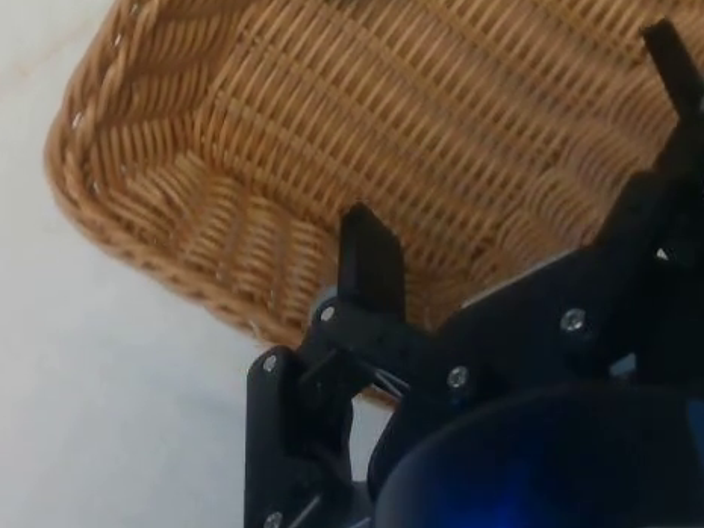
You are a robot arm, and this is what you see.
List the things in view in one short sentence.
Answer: A woven basket, a black gripper with metal screws, and a whitish surface.
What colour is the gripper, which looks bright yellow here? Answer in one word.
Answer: Black
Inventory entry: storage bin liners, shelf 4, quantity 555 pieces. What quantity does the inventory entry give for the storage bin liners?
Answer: 555 pieces
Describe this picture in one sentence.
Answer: A black robotic gripper is held open over a brown woven basket that sits on a pale surface.
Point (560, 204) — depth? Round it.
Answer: Approximately 35 cm.
